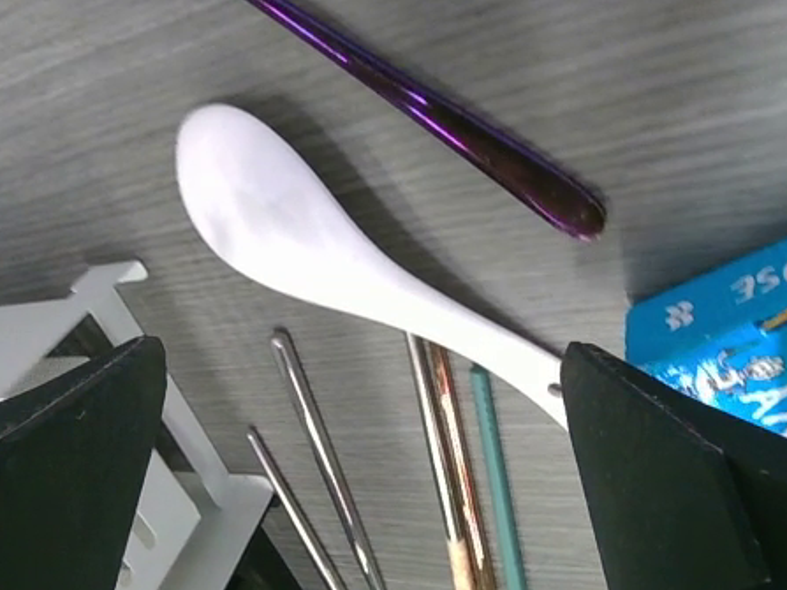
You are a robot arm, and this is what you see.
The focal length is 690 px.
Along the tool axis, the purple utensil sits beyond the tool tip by 3.3 cm.
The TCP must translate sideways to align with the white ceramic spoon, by 2.4 cm left.
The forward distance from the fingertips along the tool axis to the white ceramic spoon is 3.5 cm.
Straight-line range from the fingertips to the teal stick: 5.6 cm.
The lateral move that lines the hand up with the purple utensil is 3.4 cm right.
